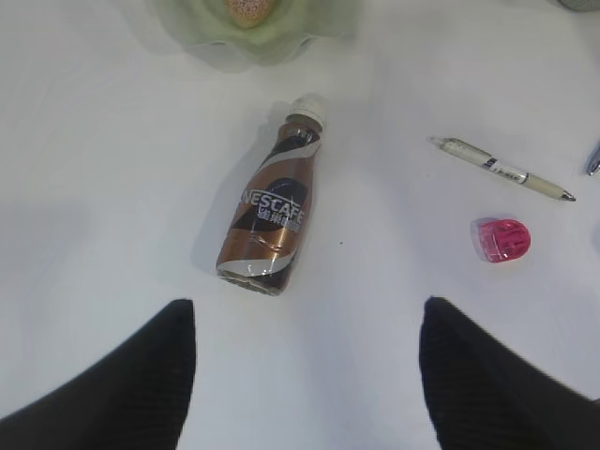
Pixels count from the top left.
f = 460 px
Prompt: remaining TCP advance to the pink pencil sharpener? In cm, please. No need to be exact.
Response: 28cm from the fingertips.

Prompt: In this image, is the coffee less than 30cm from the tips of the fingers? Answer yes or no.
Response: Yes

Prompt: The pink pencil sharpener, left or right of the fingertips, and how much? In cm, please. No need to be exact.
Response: 18cm right to line up with the pink pencil sharpener.

